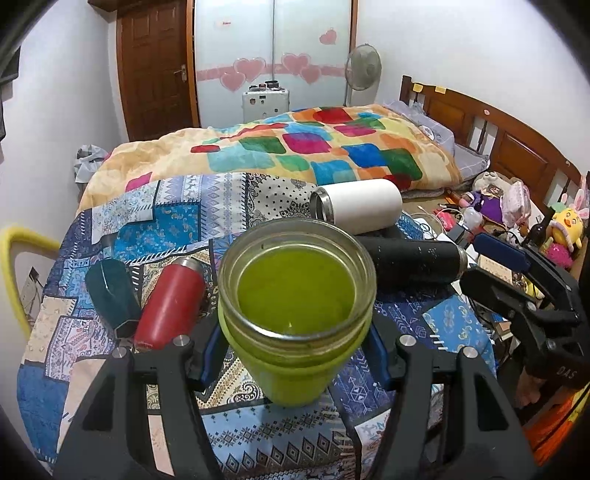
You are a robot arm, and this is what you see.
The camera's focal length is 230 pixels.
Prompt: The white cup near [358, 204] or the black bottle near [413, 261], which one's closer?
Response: black bottle

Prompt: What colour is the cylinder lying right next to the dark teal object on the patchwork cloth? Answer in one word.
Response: Red

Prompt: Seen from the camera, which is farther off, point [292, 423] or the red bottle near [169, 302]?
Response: red bottle near [169, 302]

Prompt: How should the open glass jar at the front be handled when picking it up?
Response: Grip it gently around its sides and keep it upright so the contents don't spill.

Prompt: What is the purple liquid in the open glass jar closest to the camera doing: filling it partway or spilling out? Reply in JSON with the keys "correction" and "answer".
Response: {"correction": "The contents of the jar are green, not purple.", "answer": "filling it partway"}

